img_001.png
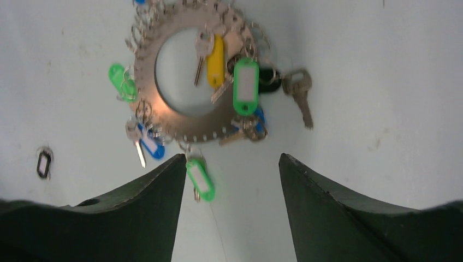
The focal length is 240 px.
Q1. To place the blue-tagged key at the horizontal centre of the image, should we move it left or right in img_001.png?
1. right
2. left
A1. 1. right

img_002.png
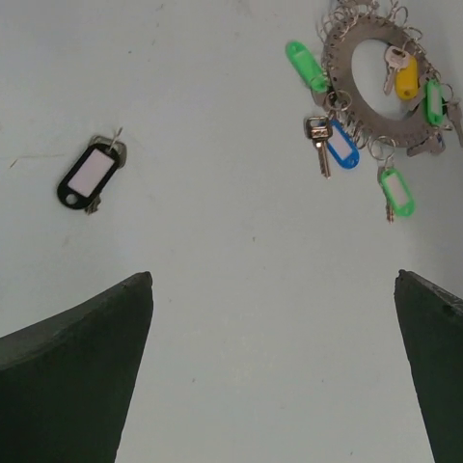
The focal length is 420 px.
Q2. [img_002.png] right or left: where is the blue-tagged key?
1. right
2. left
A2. 1. right

